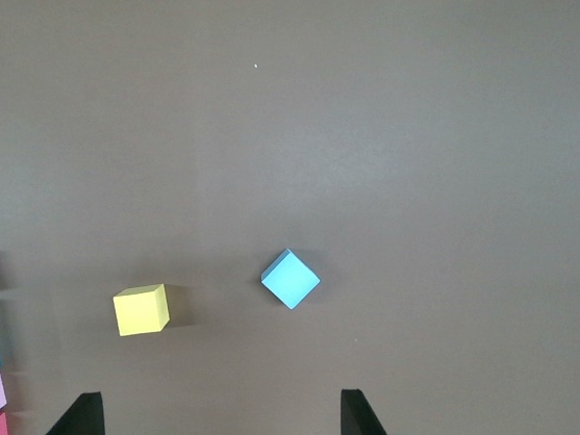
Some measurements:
Question: Could you tell me the width of the yellow block (centimeters)?
Answer: 7.6 cm

Question: Along the viewing direction, how far away is the yellow block (centimeters)?
Answer: 58.7 cm

